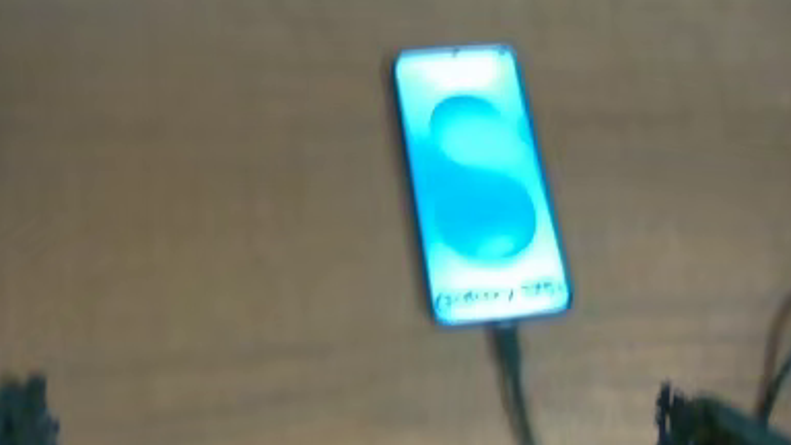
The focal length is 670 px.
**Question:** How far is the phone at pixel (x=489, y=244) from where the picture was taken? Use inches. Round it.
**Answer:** Estimated at 14 inches.

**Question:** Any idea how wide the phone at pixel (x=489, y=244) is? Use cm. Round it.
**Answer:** It measures about 7 centimetres.

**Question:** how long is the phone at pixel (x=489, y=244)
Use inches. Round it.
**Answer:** Estimated 6 inches.

